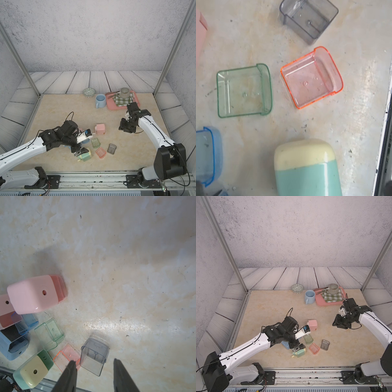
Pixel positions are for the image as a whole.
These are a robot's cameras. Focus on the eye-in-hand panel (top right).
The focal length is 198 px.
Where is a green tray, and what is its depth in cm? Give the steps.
Position in the image: (243, 90)
Edge pixels: (217, 92), (271, 88)
Size in pixels = √((271 - 217)² + (92 - 88)²) = 54 px
Physical size ≈ 6.6 cm
Distance from the camera = focal length · physical size / size in pixels = 198 · 6.6 / 54 = 24.2 cm
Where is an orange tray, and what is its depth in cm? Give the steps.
Position in the image: (310, 76)
Edge pixels: (303, 56), (321, 98)
Size in pixels = √((321 - 303)² + (98 - 56)²) = 46 px
Physical size ≈ 5.5 cm
Distance from the camera = focal length · physical size / size in pixels = 198 · 5.5 / 46 = 23.7 cm
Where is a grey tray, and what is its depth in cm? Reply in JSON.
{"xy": [307, 12], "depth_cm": 26.6}
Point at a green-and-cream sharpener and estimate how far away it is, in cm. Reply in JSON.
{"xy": [307, 193], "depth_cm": 15.7}
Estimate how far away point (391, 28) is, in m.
0.275
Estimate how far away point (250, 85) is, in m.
0.246
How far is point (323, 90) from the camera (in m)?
0.250
